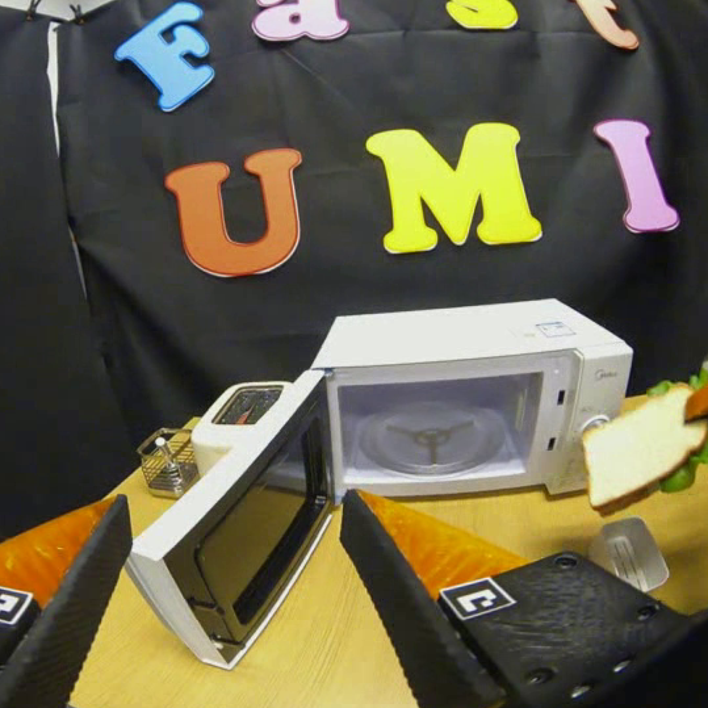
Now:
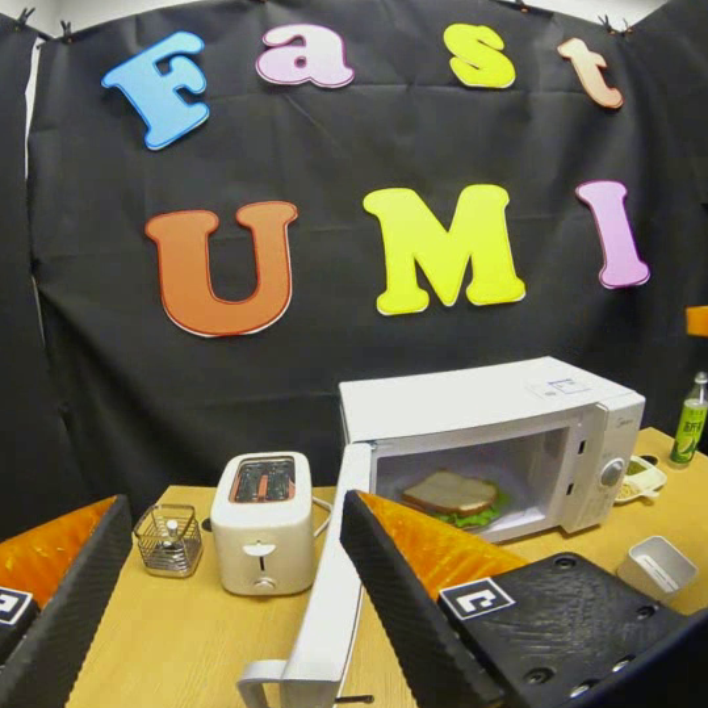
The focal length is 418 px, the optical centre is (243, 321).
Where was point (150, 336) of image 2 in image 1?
[175, 280]
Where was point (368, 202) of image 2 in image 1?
[371, 145]
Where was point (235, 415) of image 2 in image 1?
[253, 349]
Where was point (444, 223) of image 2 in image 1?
[451, 162]
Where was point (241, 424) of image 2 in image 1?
[258, 358]
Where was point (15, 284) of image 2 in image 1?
[53, 242]
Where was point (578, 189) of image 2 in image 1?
[596, 128]
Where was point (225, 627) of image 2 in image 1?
hidden
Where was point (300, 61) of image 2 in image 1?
[294, 17]
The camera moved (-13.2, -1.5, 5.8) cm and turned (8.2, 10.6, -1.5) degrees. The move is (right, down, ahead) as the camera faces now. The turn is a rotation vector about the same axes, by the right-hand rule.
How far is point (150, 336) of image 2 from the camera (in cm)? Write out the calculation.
Same point in image 1: (175, 280)
Lens distortion: small
With the camera's turn undone = (175, 280) rotated by (-8.2, -10.6, 1.5) degrees = (93, 337)
Parallax in x = 93 - 150 = -57 px
Pixels from centre = 93 - 243 = -150 px
Depth = (focal length × move right - pixels from centre × move ahead) / parallax = (418 × (-13.2) - (-150) × 5.8) / (-57) = (-5517.6 - (-870)) / (-57) = -4647.6 / (-57) = 81.5 cm
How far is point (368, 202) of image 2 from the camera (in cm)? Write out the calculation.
Same point in image 1: (371, 145)
Lens distortion: too large to triangulate
Depth by eye ≈ 80.6 cm
